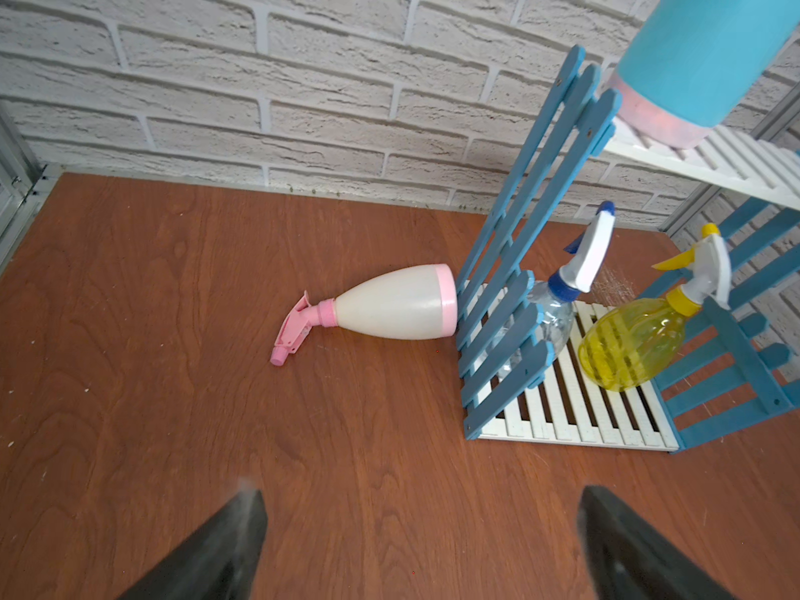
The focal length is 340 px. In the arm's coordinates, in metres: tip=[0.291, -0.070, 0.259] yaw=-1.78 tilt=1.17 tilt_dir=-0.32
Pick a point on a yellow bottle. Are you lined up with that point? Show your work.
Yellow bottle: at (634, 340)
Where the gripper would land, going straight down: (348, 568)
Gap right in the image ≈ 0.301 m
Gap up in the image ≈ 0.208 m
Image right, in the arm's axes = (cos(yaw), sin(yaw)) = (cos(-1.78), sin(-1.78)) = (-0.208, -0.978)
Image up, in the arm's axes = (-sin(yaw), cos(yaw)) = (0.978, -0.208)
Move = gap right × image right + gap up × image up = 0.301 × (-0.208, -0.978) + 0.208 × (0.978, -0.208) = (0.141, -0.338) m
New position = tip + move = (0.291, -0.070) + (0.141, -0.338) = (0.432, -0.408) m
Distance to move = √(0.141² + (-0.338)²) = 0.366 m
Lined up (within 0.02 m)? 0.366 ≥ 0.02, so no
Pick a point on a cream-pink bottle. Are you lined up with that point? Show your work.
Cream-pink bottle: at (400, 305)
Where the gripper would land, going straight down: (348, 568)
Gap right in the image ≈ 0.019 m
Gap up in the image ≈ 0.218 m
Image right, in the arm's axes = (cos(yaw), sin(yaw)) = (cos(-1.78), sin(-1.78)) = (-0.208, -0.978)
Image up, in the arm's axes = (-sin(yaw), cos(yaw)) = (0.978, -0.208)
Move = gap right × image right + gap up × image up = 0.019 × (-0.208, -0.978) + 0.218 × (0.978, -0.208) = (0.209, -0.064) m
New position = tip + move = (0.291, -0.070) + (0.209, -0.064) = (0.500, -0.134) m
Distance to move = √(0.209² + (-0.064)²) = 0.219 m
Lined up (within 0.02 m)? 0.219 ≥ 0.02, so no
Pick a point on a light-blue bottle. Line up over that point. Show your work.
Light-blue bottle: at (704, 48)
Where the gripper would land, going straight down: (348, 568)
Gap right in the image ≈ 0.155 m
Gap up in the image ≈ 0.227 m
Image right, in the arm's axes = (cos(yaw), sin(yaw)) = (cos(-1.78), sin(-1.78)) = (-0.208, -0.978)
Image up, in the arm's axes = (-sin(yaw), cos(yaw)) = (0.978, -0.208)
Move = gap right × image right + gap up × image up = 0.155 × (-0.208, -0.978) + 0.227 × (0.978, -0.208) = (0.190, -0.199) m
New position = tip + move = (0.291, -0.070) + (0.190, -0.199) = (0.481, -0.269) m
Distance to move = √(0.190² + (-0.199)²) = 0.275 m
Already lined up (within 0.02 m)? 0.275 ≥ 0.02, so no
